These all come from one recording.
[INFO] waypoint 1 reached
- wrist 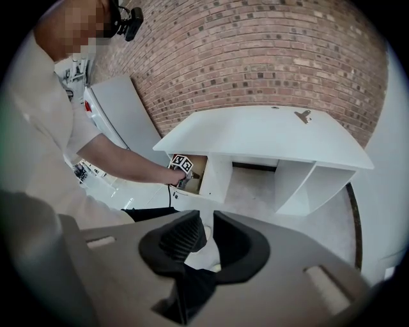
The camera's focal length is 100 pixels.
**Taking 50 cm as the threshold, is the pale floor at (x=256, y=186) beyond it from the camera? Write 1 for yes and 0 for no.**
1

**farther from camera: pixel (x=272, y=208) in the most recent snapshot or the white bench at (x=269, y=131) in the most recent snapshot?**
Pixel (x=272, y=208) in the most recent snapshot.

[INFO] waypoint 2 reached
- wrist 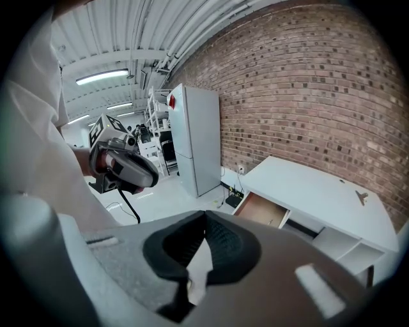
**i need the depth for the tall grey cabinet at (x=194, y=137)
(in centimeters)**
115.8 cm.

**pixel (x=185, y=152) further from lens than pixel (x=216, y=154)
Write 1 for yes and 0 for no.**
0

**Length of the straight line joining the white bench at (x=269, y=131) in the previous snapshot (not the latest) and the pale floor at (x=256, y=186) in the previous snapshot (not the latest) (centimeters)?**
76.0 cm.

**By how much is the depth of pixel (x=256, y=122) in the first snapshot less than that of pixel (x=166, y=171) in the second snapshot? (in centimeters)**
181.2 cm.

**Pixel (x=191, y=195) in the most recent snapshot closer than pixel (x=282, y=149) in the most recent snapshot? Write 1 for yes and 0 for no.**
0

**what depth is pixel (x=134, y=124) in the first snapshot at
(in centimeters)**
102.9 cm.

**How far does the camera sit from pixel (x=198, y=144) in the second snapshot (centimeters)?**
122.3 cm.

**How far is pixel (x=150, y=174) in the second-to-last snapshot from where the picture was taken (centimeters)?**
34.9 cm.

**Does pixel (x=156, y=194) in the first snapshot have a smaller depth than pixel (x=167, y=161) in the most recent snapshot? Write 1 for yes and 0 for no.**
1

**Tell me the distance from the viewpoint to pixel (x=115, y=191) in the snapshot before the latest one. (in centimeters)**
161.1 cm.

